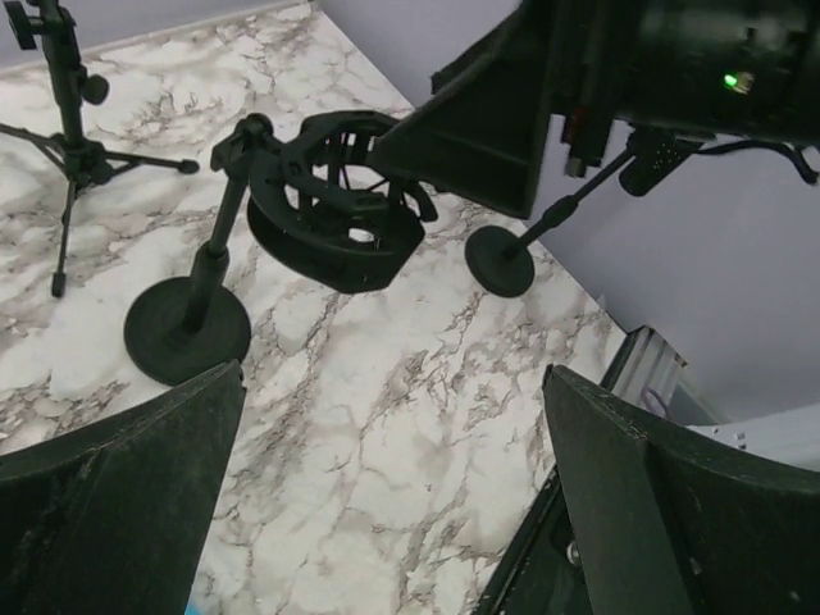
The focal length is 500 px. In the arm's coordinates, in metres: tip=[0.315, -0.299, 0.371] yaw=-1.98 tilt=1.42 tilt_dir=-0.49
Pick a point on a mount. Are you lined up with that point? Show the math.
Mount: at (336, 218)
Where the gripper would land if lowered vertically: (218, 524)
Gap right in the image ≈ -0.008 m (measured in the arm's xy plane; from this camera angle, the point appears right of the landing spot)
Gap up in the image ≈ 0.095 m
Image right, in the arm's axes = (cos(yaw), sin(yaw)) = (cos(-1.98), sin(-1.98)) = (-0.398, -0.917)
Image up, in the arm's axes = (-sin(yaw), cos(yaw)) = (0.917, -0.398)
Move = gap right * image right + gap up * image up = -0.008 * (-0.398, -0.917) + 0.095 * (0.917, -0.398) = (0.090, -0.030) m
Target = tip + move = (0.315, -0.299) + (0.090, -0.030) = (0.405, -0.329) m
Length of the move = sqrt(0.090^2 + (-0.030)^2) = 0.095 m
Lined up (within 0.02 m)? 0.095 >= 0.02, so no
